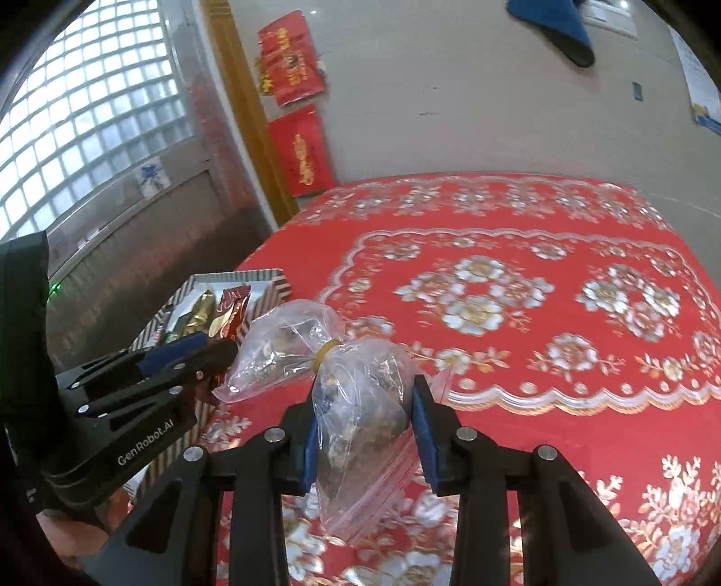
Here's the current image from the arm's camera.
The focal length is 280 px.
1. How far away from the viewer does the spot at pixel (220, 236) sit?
25.8 inches
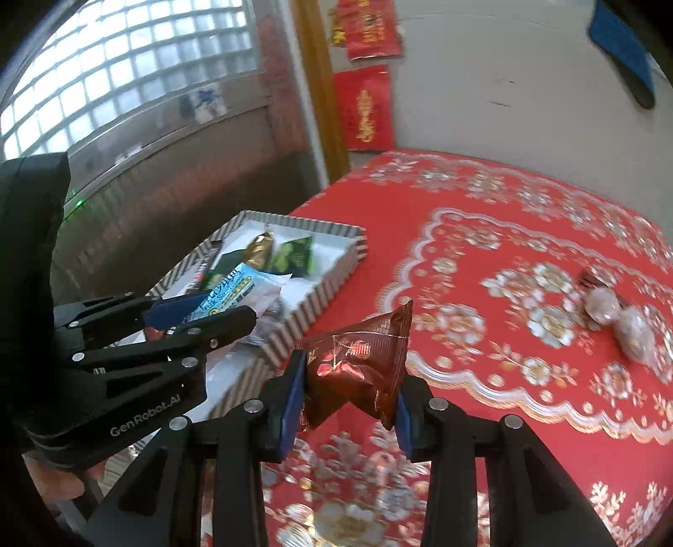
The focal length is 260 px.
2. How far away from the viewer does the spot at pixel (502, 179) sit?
17.1 inches
